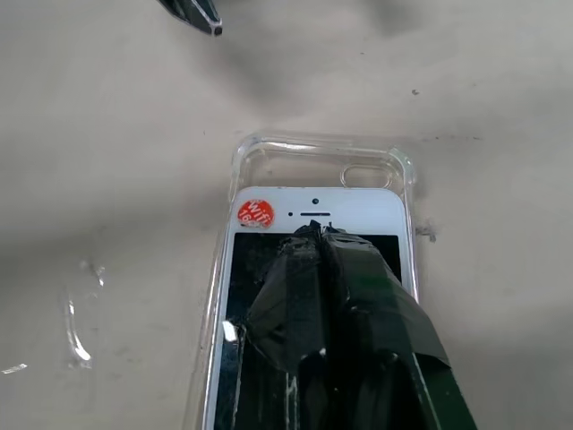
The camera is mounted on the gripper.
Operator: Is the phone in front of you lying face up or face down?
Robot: Face up
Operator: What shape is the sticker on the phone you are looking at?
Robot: Round
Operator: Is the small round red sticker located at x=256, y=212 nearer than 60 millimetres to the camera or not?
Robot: No.
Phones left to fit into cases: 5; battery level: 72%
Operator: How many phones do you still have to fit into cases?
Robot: I still have 5 phones to fit into cases.
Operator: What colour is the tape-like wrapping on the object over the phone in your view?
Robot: Black
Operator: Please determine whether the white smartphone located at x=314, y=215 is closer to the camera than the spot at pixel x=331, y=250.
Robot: No.
